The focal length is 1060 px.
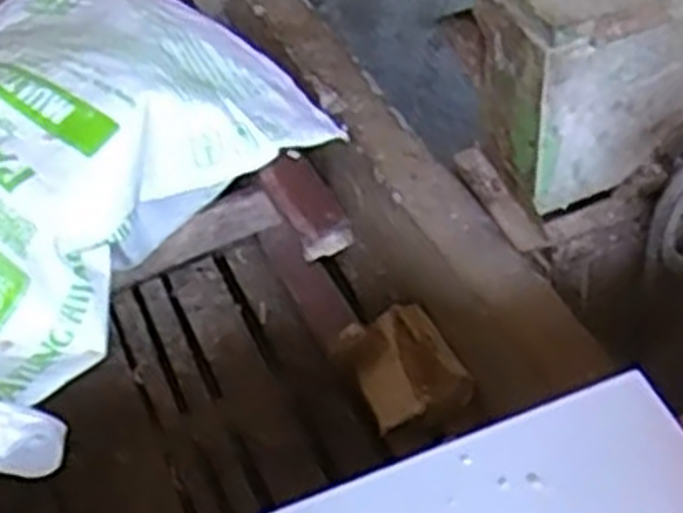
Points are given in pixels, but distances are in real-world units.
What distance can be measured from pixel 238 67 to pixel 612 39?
1.468ft

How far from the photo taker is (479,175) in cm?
115.3

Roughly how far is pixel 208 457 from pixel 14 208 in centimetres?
36.9

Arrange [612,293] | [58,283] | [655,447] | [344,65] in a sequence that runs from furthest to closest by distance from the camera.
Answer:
[344,65], [612,293], [58,283], [655,447]

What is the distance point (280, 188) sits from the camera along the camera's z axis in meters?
1.164

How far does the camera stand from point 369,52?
1.877 m

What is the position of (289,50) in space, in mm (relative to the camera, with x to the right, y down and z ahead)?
(-69, -276, 1409)

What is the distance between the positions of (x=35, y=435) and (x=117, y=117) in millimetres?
318

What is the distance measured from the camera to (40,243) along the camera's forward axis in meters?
1.018

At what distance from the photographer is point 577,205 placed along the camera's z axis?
110.5 cm

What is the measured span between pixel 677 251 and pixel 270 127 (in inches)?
17.72

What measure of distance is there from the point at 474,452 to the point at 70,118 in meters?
0.570

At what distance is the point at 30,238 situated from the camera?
1.019 m

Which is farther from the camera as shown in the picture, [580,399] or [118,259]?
[118,259]

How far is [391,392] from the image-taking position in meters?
1.193

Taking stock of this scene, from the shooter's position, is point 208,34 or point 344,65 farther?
point 344,65

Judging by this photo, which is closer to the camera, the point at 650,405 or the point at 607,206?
the point at 650,405

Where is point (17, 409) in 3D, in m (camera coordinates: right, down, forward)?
(-0.288, 0.136, 0.951)

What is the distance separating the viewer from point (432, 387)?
4.078 feet

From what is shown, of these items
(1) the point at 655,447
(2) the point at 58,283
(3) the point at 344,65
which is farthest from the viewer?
(3) the point at 344,65

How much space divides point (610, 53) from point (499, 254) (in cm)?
28.2

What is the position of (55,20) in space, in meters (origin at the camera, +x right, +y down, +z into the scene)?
(-0.333, -0.275, 1.220)

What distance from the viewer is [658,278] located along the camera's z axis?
1150 mm
